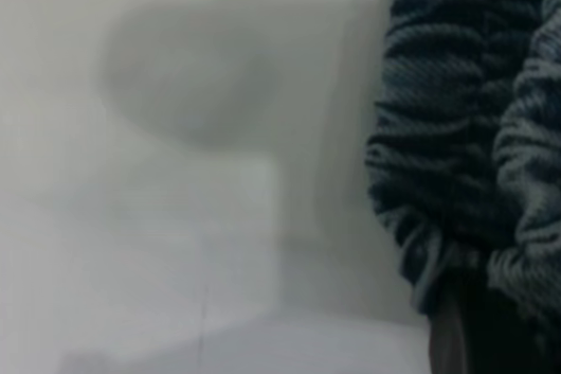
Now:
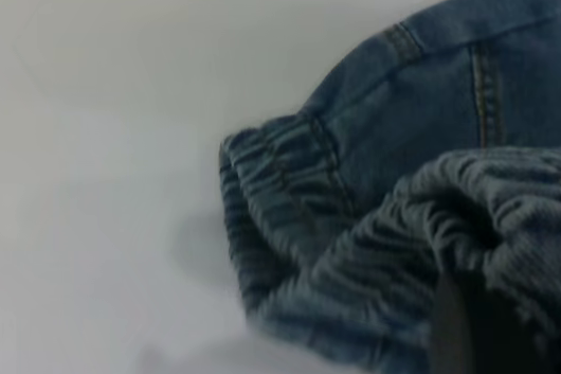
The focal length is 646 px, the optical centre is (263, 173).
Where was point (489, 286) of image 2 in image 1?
on the gripper
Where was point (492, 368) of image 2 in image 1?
on the gripper
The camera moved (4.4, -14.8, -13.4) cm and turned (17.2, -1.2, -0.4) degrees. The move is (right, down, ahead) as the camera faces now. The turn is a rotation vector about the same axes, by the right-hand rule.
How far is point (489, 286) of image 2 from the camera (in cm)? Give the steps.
Same point in image 1: it moves with the camera, so can't triangulate
Depth by eye ≈ 11.8 cm
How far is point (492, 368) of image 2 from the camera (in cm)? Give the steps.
Same point in image 1: it moves with the camera, so can't triangulate
Depth by eye ≈ 9.1 cm
